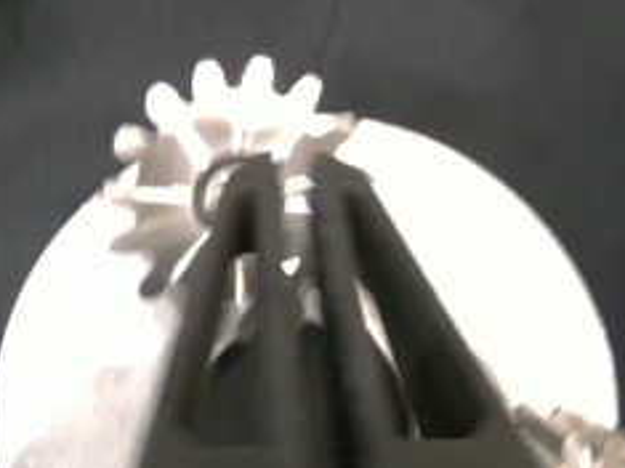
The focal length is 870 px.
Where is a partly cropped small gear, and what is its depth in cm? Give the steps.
Position in the image: (238, 123)
Opposite edges: (107, 194), (348, 135)
Size in the image = √((348 - 107)² + (194 - 135)²) = 248 px
Actual size ≈ 4.4 cm
Depth = focal length · actual size / size in the image = 870 · 4.4 / 248 = 15.4 cm
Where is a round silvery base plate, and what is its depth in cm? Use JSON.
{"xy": [89, 333], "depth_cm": 19.2}
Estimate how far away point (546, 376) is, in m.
0.18
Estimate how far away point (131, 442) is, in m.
0.19
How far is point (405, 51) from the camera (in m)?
0.20
